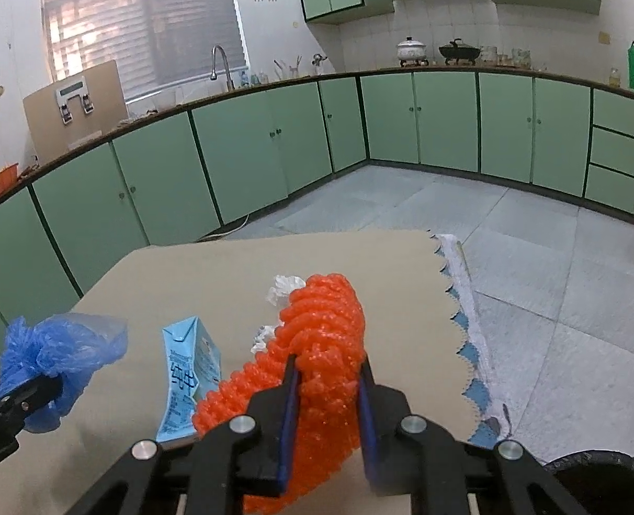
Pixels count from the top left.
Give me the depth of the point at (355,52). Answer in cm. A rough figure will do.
Somewhere near 253 cm.

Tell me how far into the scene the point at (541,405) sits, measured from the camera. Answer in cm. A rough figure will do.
About 59 cm from the camera.

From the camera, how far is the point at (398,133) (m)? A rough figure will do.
It's 2.17 m away.

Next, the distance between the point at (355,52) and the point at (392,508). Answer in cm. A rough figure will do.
Approximately 318 cm.

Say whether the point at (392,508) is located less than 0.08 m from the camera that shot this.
No.

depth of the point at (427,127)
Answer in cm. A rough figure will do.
Approximately 198 cm.

